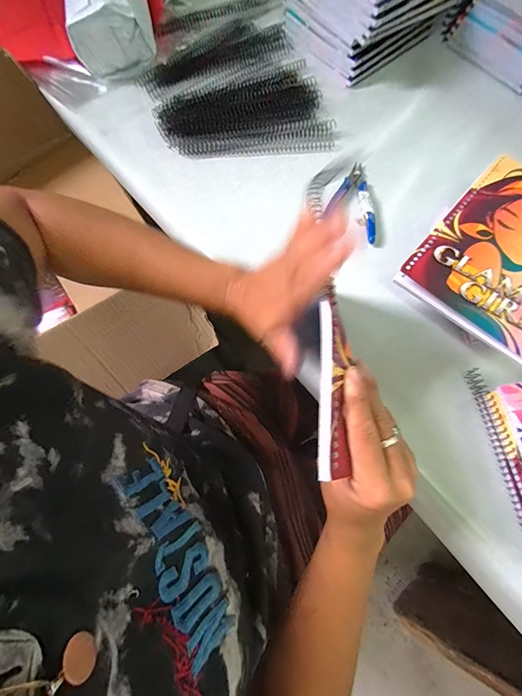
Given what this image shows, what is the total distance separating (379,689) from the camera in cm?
104.9

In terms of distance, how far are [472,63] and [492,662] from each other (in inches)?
40.99

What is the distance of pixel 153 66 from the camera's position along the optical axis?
0.461 meters

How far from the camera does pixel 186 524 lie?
26.1cm

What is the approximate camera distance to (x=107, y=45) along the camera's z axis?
43.9 cm

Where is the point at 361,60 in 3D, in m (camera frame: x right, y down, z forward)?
(0.148, -0.422, 0.431)

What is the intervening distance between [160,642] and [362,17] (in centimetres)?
64.5

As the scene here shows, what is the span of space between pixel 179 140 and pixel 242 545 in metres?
0.515

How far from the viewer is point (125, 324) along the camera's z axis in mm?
552

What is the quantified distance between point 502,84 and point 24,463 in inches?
28.79

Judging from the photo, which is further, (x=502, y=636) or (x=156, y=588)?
(x=502, y=636)

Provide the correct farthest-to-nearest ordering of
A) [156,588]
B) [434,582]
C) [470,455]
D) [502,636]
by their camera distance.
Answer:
[434,582], [502,636], [470,455], [156,588]

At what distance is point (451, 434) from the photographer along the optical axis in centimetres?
33.9

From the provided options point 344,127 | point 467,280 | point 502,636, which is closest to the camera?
point 467,280

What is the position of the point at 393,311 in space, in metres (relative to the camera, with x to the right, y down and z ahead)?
(0.156, -0.045, 0.367)

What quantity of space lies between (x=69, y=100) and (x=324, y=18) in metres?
0.389

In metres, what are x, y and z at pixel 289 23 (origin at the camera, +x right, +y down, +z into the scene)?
(0.045, -0.513, 0.469)

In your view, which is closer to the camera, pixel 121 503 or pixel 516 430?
pixel 121 503

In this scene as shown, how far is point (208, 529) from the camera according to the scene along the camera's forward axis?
0.283 meters

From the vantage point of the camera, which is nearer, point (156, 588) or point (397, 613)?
point (156, 588)

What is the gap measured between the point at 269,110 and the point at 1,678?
0.562m

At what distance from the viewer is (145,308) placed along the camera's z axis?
21.83 inches

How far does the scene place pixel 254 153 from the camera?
440mm
